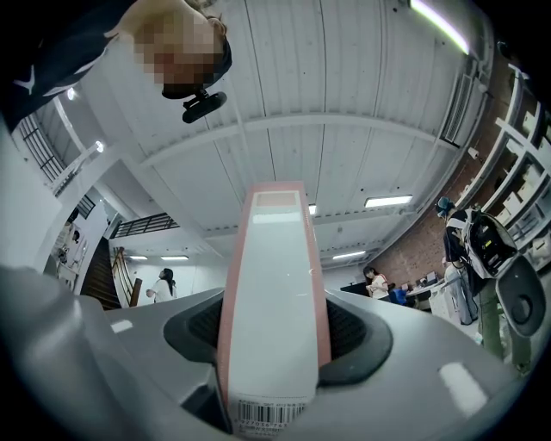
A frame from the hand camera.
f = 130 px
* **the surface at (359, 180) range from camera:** 83.0 in.
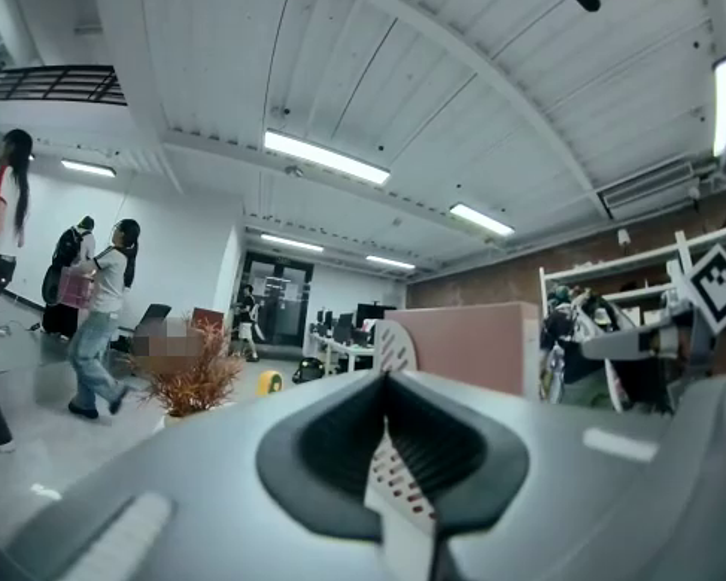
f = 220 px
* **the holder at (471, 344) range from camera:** 10.3 in.
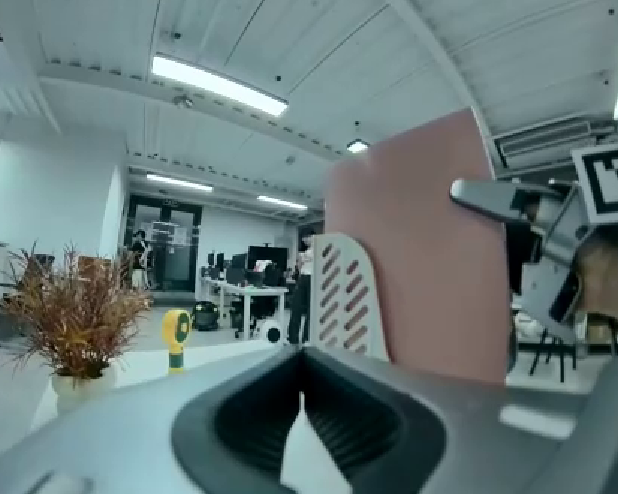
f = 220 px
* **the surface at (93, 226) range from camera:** 92.1 in.
